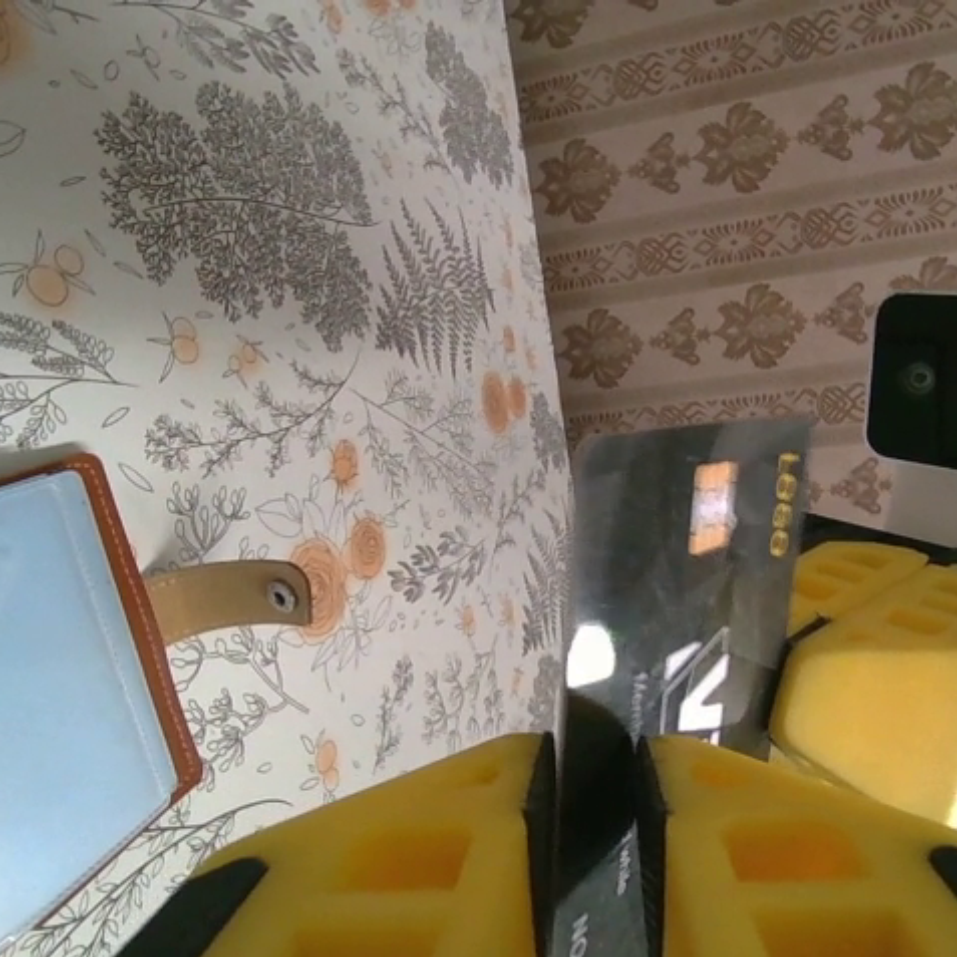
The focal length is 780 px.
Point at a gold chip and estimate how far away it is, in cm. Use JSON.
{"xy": [713, 506], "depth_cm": 9.7}
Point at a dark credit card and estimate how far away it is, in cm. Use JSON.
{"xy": [687, 582], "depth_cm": 9.6}
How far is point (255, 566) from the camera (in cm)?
23.0
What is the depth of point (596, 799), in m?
0.09
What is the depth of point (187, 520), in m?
0.25
